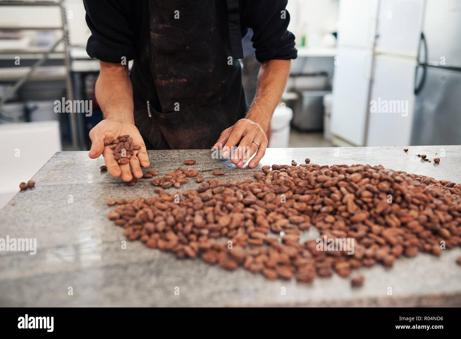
### How far from the camera would you say the refrigerator door handle at (x=421, y=65) is? Reply in plain English.
That's 9.8 feet.

### Longest side of the refrigerator door handle at (x=421, y=65) — how long? Reply in plain English.
I make the refrigerator door handle at (x=421, y=65) about 1.1 feet.

